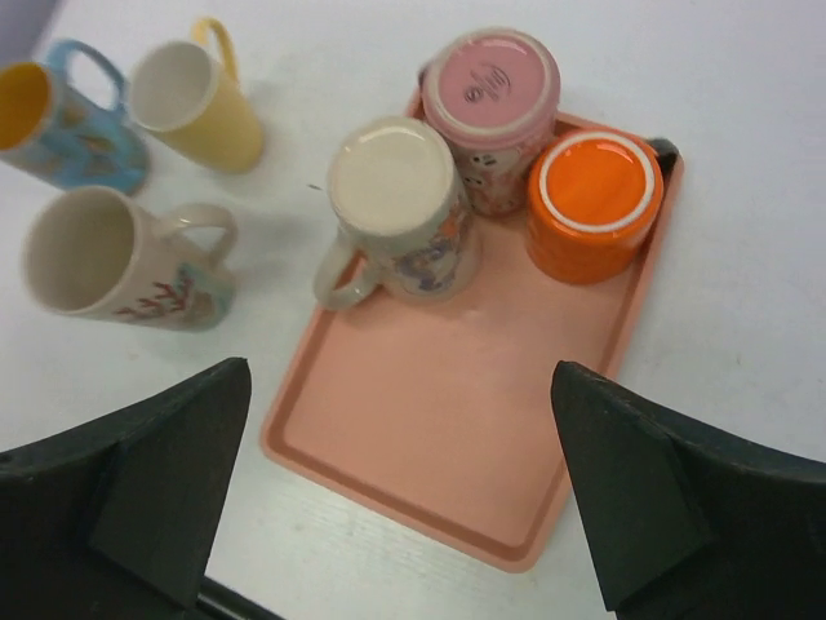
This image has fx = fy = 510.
- To drag the pink mug at (492, 84) away from the yellow mug at (185, 100), should I pull it leftward in the picture?
= no
- Panning which way, left or right, would bring the yellow mug at (185, 100) through the centre of the view before it exits?
= left
